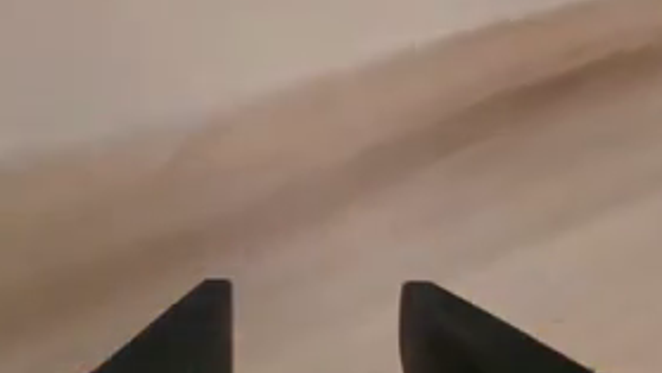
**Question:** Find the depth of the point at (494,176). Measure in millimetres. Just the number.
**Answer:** 164

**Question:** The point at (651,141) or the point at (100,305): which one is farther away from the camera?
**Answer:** point at (651,141)

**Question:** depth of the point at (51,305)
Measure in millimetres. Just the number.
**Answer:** 129

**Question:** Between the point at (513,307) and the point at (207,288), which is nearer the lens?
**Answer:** point at (207,288)

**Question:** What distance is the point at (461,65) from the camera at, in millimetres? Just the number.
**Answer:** 161

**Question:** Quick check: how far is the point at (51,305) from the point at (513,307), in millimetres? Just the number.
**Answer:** 95

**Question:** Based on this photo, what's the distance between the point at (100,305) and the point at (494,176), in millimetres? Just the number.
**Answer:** 84

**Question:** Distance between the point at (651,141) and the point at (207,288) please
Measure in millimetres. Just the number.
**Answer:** 121

